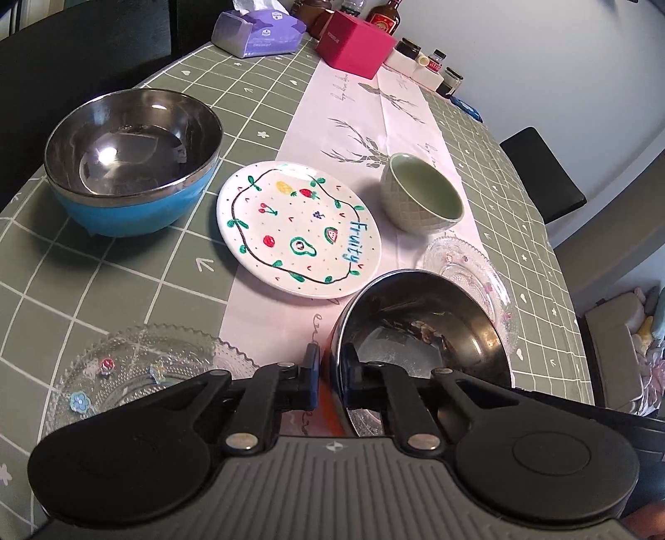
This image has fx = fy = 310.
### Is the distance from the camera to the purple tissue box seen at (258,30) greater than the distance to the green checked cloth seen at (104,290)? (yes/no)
Yes

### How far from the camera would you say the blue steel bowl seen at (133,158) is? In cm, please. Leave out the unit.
18.8

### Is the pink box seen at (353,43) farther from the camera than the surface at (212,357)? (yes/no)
Yes

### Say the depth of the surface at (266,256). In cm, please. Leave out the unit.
23.9

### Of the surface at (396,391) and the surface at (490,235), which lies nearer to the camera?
surface at (396,391)

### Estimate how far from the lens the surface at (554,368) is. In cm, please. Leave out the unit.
35.7

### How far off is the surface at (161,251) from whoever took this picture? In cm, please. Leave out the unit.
20.5

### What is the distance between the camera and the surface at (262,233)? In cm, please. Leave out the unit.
24.9

